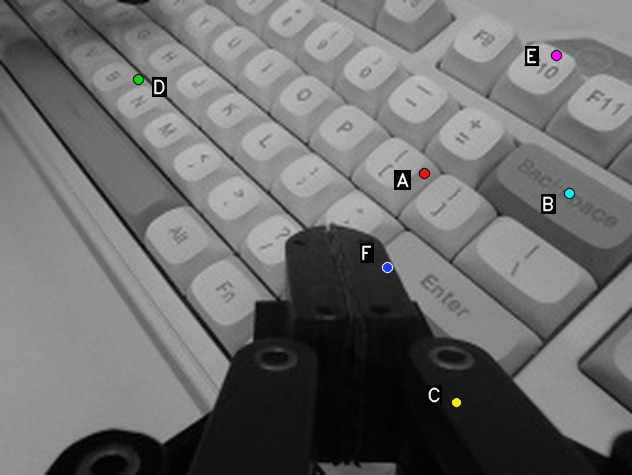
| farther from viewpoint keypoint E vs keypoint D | keypoint D |
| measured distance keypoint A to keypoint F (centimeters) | 5.6 |
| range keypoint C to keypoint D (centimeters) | 16.1 |
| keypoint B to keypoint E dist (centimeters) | 4.2 |
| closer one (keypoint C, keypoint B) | keypoint C |
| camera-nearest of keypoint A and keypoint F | keypoint F |
